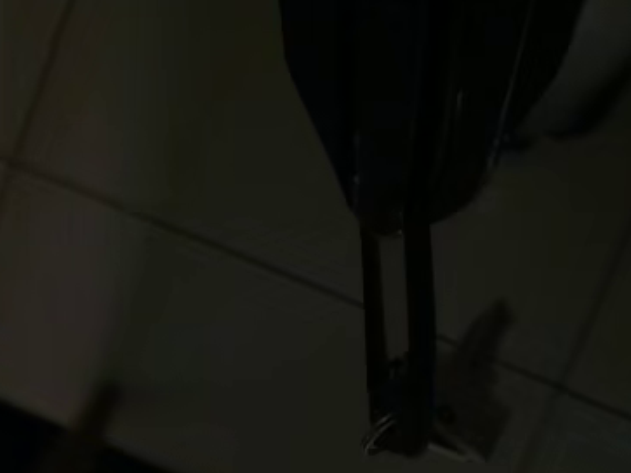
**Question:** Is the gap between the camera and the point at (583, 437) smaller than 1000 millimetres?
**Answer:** yep

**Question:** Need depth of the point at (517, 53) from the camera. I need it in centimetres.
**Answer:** approx. 7.2 centimetres

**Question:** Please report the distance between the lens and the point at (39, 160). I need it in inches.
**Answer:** approx. 28.5 inches

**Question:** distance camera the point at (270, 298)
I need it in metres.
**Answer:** approx. 0.697 metres

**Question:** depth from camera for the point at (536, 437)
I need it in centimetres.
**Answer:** approx. 67.1 centimetres

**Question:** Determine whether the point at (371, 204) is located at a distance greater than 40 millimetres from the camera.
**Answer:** yep

